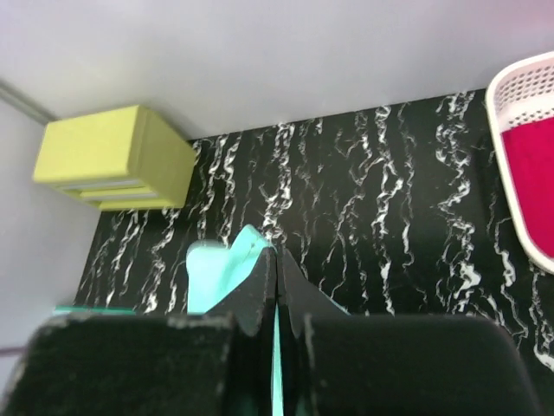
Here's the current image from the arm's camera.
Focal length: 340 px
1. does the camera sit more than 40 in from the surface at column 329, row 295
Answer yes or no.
No.
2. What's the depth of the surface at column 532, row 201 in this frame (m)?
I'd estimate 0.503 m.
